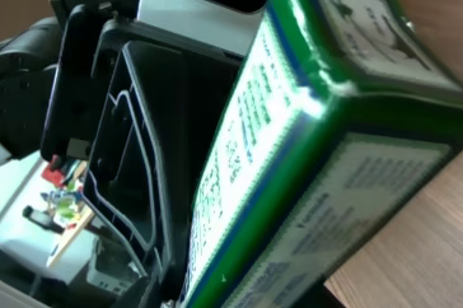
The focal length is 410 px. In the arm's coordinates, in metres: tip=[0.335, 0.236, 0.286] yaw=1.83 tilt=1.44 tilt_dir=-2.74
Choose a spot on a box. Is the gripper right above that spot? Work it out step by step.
Box: at (336, 134)
Going straight down, the gripper lands at: (227, 295)
Offset right in the image ≈ 0.050 m
Offset up in the image ≈ -0.015 m (measured in the arm's xy plane; from this camera angle, the point appears above the landing spot)
Image right, in the arm's axes = (cos(yaw), sin(yaw)) = (cos(1.83), sin(1.83)) = (-0.256, 0.967)
Image up, in the arm's axes = (-sin(yaw), cos(yaw)) = (-0.967, -0.256)
Move = offset right × image right + offset up × image up = 0.050 × (-0.256, 0.967) + (-0.015) × (-0.967, -0.256) = (0.002, 0.052) m
New position = tip + move = (0.335, 0.236) + (0.002, 0.052) = (0.337, 0.288) m
Distance to move = √(0.002² + 0.052²) = 0.052 m
Lined up (within 0.02 m)? 0.052 ≥ 0.02, so no
